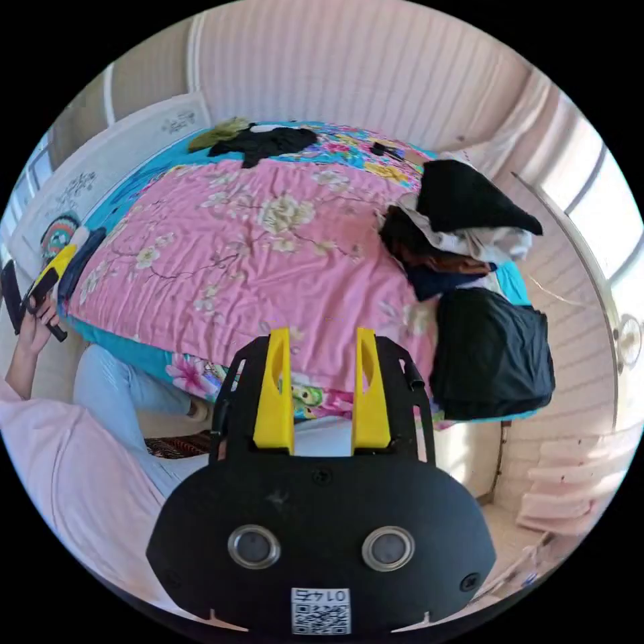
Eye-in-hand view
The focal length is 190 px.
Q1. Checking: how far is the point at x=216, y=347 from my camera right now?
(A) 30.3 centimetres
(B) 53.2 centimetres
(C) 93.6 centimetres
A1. A

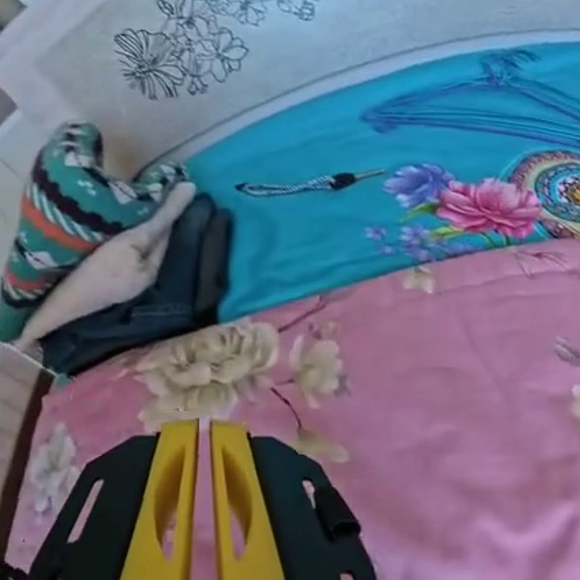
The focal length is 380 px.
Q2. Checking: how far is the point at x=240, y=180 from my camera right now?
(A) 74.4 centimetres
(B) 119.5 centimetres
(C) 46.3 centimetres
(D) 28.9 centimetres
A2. A

